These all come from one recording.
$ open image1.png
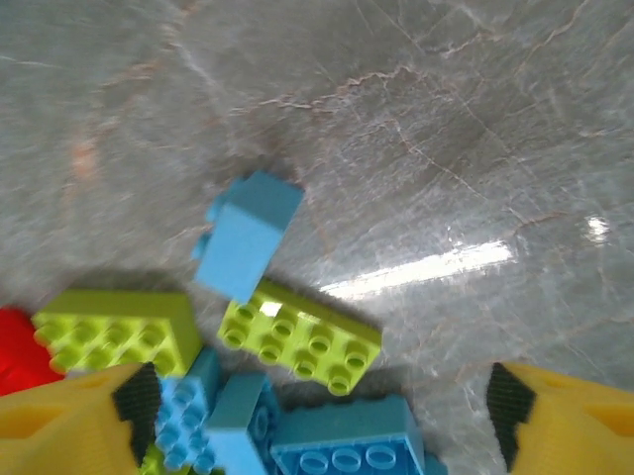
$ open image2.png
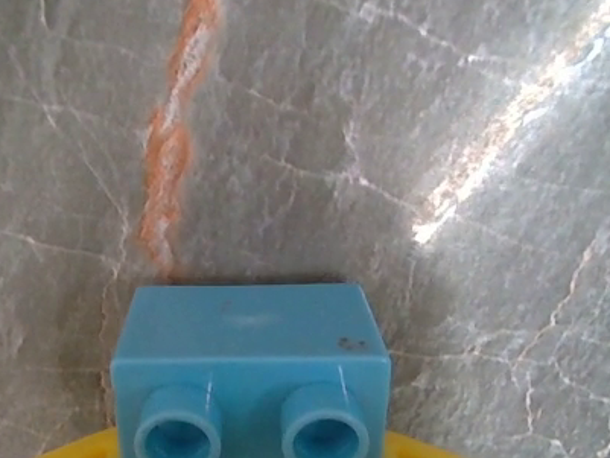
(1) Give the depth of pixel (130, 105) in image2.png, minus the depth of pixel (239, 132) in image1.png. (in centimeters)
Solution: -6 cm
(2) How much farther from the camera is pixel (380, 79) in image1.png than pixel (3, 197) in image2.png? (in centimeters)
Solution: 4 cm
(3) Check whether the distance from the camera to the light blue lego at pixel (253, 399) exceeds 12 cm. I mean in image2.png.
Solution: No
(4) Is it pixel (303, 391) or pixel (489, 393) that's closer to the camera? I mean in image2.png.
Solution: Pixel (303, 391)
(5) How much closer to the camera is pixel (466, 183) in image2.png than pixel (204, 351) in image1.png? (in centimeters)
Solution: 10 cm
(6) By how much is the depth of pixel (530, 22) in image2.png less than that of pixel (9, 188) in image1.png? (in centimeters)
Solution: 8 cm
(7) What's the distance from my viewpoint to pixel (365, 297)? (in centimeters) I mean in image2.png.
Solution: 8 cm
